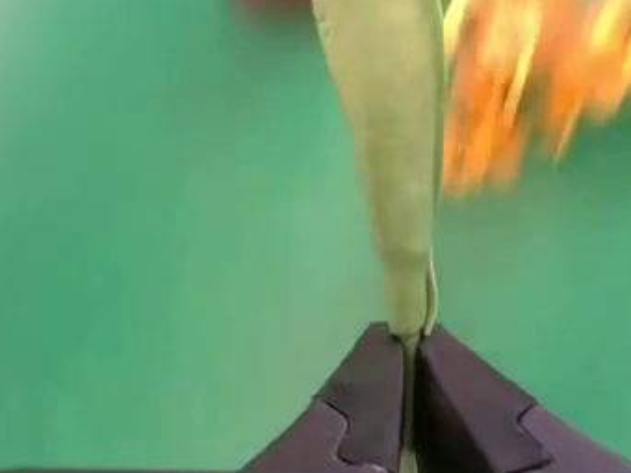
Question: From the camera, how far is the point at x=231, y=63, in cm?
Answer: 30.2

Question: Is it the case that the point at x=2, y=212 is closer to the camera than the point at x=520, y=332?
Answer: no

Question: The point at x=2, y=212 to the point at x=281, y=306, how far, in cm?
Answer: 15.1

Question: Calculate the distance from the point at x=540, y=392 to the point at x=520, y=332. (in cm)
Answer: 2.4

